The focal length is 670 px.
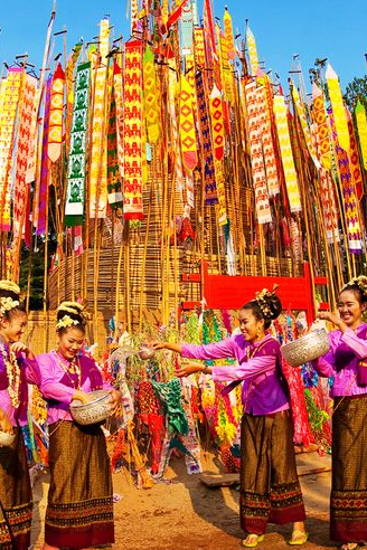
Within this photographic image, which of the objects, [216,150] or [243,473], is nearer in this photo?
[243,473]

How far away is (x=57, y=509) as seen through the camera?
12.0 ft

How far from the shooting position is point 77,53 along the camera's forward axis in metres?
8.52

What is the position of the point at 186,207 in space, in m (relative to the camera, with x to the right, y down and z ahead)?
(0.03, -0.78, 7.68)

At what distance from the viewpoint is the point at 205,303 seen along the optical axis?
7357mm

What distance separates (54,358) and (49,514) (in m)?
0.84

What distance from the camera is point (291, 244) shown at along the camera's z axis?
9.87 meters

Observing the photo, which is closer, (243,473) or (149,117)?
(243,473)

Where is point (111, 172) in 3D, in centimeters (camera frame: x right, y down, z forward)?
(-79, -113, 732)

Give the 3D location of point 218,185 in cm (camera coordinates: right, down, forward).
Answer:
(40, -102, 751)

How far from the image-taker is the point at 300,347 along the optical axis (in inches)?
136

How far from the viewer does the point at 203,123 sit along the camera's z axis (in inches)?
298

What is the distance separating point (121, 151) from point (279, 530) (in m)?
4.27

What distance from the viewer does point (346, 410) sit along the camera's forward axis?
3.60 m

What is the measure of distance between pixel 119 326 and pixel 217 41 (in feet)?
16.0

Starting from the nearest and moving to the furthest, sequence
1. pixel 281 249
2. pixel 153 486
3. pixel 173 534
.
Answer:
pixel 173 534
pixel 153 486
pixel 281 249

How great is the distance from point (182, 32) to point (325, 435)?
578 cm

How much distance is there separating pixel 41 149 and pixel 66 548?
14.7 ft

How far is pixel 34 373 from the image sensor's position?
365 centimetres

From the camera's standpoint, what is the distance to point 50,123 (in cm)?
658

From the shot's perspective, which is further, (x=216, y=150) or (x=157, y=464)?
(x=216, y=150)

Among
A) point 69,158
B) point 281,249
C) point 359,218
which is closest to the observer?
point 69,158

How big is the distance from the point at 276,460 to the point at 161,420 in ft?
6.02
